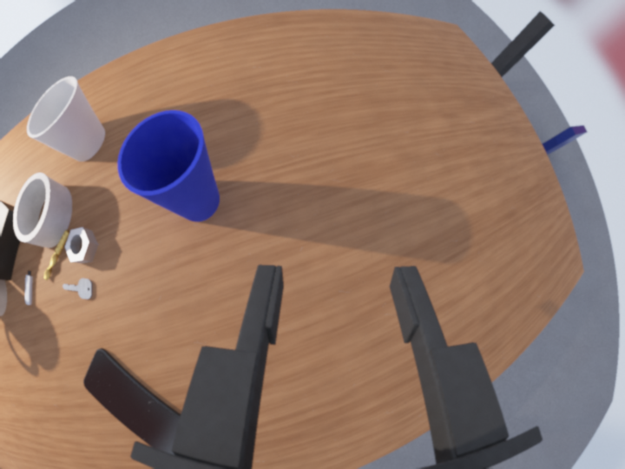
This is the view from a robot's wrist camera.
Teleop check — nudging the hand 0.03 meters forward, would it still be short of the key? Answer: yes
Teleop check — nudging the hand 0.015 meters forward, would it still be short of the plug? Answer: yes
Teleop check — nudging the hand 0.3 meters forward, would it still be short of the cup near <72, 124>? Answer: no
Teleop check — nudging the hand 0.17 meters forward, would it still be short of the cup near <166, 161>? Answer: no
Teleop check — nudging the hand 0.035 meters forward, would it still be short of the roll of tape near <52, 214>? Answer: yes
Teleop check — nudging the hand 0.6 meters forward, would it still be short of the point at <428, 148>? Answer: no
